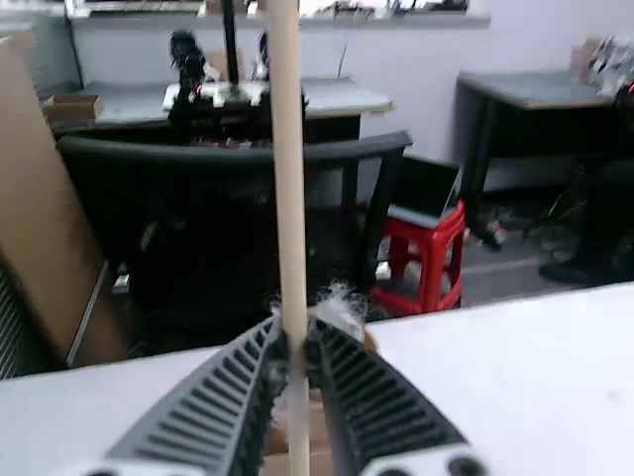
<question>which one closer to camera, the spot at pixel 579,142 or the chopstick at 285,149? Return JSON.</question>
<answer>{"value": "chopstick at 285,149"}</answer>
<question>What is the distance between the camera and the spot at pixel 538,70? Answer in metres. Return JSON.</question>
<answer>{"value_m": 2.545}</answer>
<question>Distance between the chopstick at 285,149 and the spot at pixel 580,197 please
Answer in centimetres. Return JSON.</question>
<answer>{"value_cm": 259.1}</answer>
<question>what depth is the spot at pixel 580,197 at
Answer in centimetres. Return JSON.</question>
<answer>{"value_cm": 230.3}</answer>
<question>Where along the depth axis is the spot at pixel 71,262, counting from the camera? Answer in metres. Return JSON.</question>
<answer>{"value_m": 1.324}</answer>
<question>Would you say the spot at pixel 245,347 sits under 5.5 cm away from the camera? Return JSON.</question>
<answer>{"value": false}</answer>
